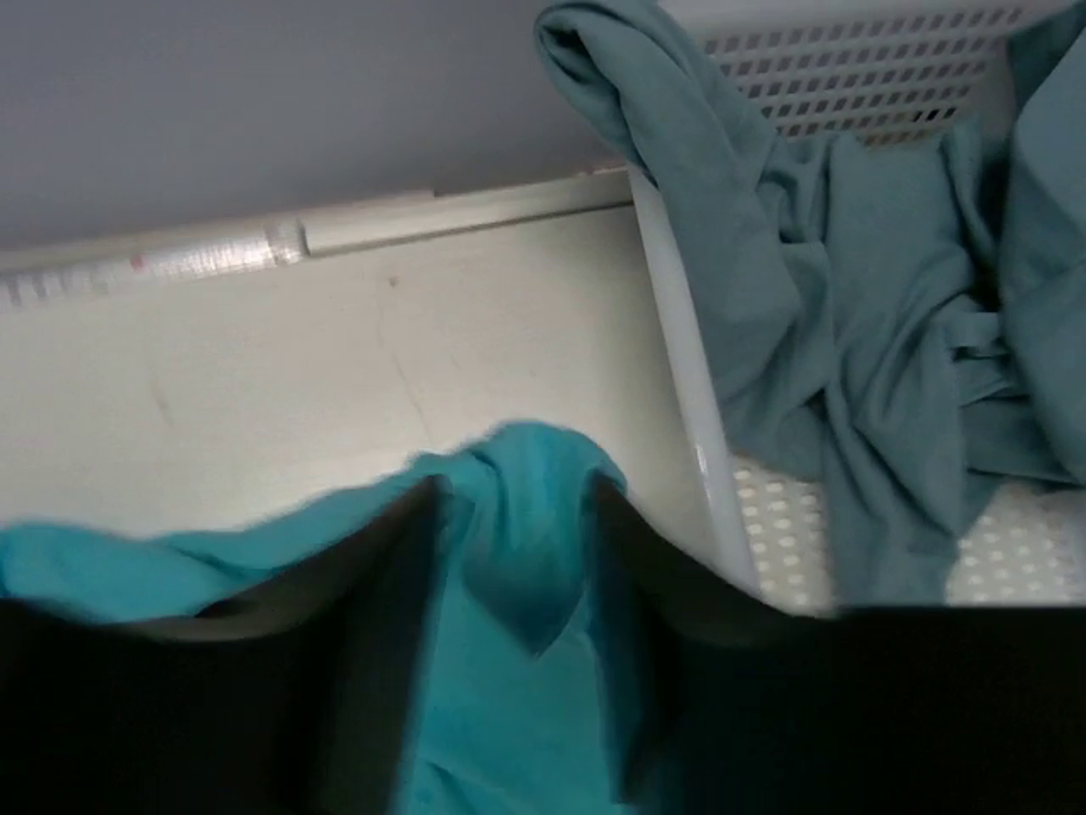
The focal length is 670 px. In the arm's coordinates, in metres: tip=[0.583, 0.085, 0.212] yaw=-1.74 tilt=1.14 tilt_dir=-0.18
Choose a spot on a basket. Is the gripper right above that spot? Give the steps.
Basket: at (876, 68)
Where the gripper would land: (515, 545)
Gap right in the picture ~ 0.172 m
Gap up in the picture ~ 0.227 m
Picture right, in the arm's axes = (cos(yaw), sin(yaw)) = (cos(-1.74), sin(-1.74)) = (-0.168, -0.986)
Picture up, in the arm's axes = (-sin(yaw), cos(yaw)) = (0.986, -0.168)
Move = gap right * picture right + gap up * picture up = 0.172 * (-0.168, -0.986) + 0.227 * (0.986, -0.168) = (0.195, -0.208) m
Target = tip + move = (0.583, 0.085) + (0.195, -0.208) = (0.778, -0.123) m
Length of the move = sqrt(0.195**2 + (-0.208)**2) = 0.285 m
Lined up (within 0.02 m)? 0.285 >= 0.02, so no
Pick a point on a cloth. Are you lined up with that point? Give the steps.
Cloth: at (891, 296)
Where the gripper would land: (515, 545)
Gap right in the picture ~ 0.166 m
Gap up in the picture ~ 0.108 m
Picture right, in the arm's axes = (cos(yaw), sin(yaw)) = (cos(-1.74), sin(-1.74)) = (-0.168, -0.986)
Picture up, in the arm's axes = (-sin(yaw), cos(yaw)) = (0.986, -0.168)
Move = gap right * picture right + gap up * picture up = 0.166 * (-0.168, -0.986) + 0.108 * (0.986, -0.168) = (0.079, -0.182) m
Target = tip + move = (0.583, 0.085) + (0.079, -0.182) = (0.662, -0.097) m
Length of the move = sqrt(0.079**2 + (-0.182)**2) = 0.198 m
Lined up (within 0.02 m)? 0.198 >= 0.02, so no
